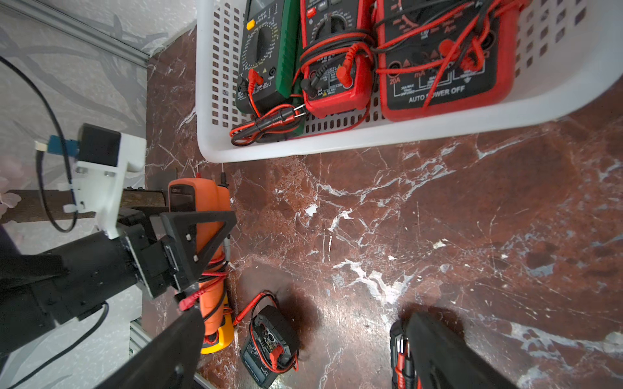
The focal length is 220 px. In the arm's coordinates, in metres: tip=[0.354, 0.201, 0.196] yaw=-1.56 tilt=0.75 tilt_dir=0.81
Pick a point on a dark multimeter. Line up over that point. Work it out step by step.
Dark multimeter: at (271, 29)
Where the gripper would land: (396, 248)
Error right in the picture ≈ -0.120 m
Error up in the picture ≈ 0.239 m
Picture right, in the arm's axes = (cos(yaw), sin(yaw)) = (cos(-1.56), sin(-1.56)) = (0.011, -1.000)
Picture up, in the arm's axes = (-sin(yaw), cos(yaw)) = (1.000, 0.011)
Move = error right × picture right + error up × picture up = -0.120 × (0.011, -1.000) + 0.239 × (1.000, 0.011) = (0.238, 0.123) m
Goal = tip + move = (0.354, 0.201) + (0.238, 0.123) = (0.592, 0.324) m
Distance to move = √(0.238² + 0.123²) = 0.268 m
Lined up to begin with (within 0.02 m)? 0.268 ≥ 0.02, so no
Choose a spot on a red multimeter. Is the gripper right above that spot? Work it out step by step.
Red multimeter: at (327, 17)
Where the gripper would land: (396, 248)
Error right in the picture ≈ -0.055 m
Error up in the picture ≈ 0.237 m
Picture right, in the arm's axes = (cos(yaw), sin(yaw)) = (cos(-1.56), sin(-1.56)) = (0.011, -1.000)
Picture up, in the arm's axes = (-sin(yaw), cos(yaw)) = (1.000, 0.011)
Move = error right × picture right + error up × picture up = -0.055 × (0.011, -1.000) + 0.237 × (1.000, 0.011) = (0.236, 0.058) m
Goal = tip + move = (0.354, 0.201) + (0.236, 0.058) = (0.590, 0.259) m
Distance to move = √(0.236² + 0.058²) = 0.243 m
Lined up (within 0.02 m)? 0.243 ≥ 0.02, so no
